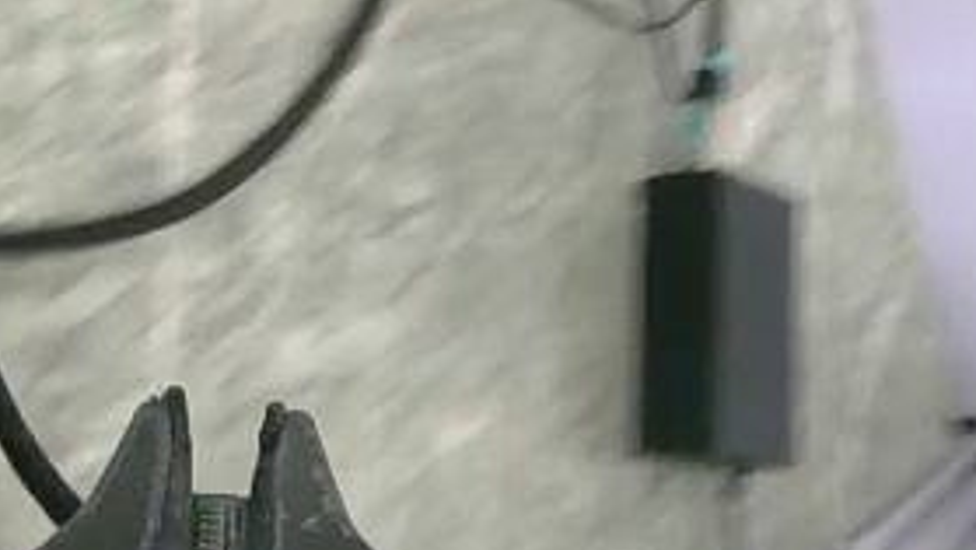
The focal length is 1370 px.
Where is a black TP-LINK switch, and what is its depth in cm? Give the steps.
Position in the image: (715, 229)
Endpoints: (718, 169), (718, 464)
Span in pixels = 464 - 169 = 295 px
True span ≈ 10.5 cm
Distance from the camera = focal length * true span / span in pixels = 1370 * 10.5 / 295 = 48.8 cm
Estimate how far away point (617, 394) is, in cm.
49.8
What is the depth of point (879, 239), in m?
0.655
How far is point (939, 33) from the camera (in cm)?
67.2
